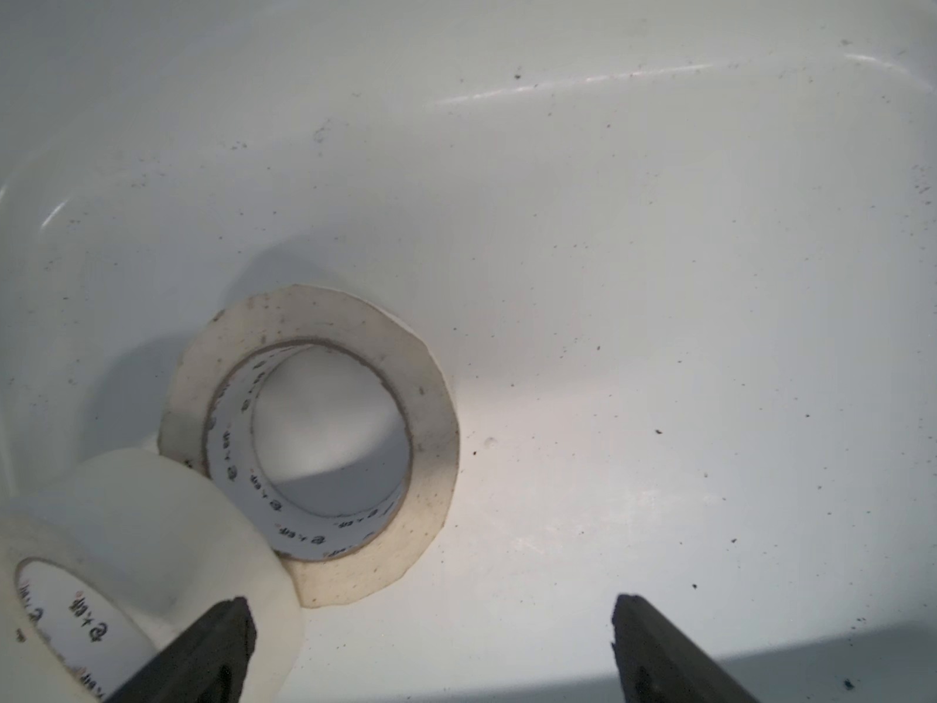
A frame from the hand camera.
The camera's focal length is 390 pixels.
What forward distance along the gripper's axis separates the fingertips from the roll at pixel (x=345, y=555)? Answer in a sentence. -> The axial distance from the jaws to the roll at pixel (x=345, y=555) is 1.7 in.
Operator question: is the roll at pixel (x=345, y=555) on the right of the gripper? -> No.
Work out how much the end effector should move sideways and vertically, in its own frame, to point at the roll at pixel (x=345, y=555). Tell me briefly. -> The gripper should go 1.4 in left and 1.6 in down.
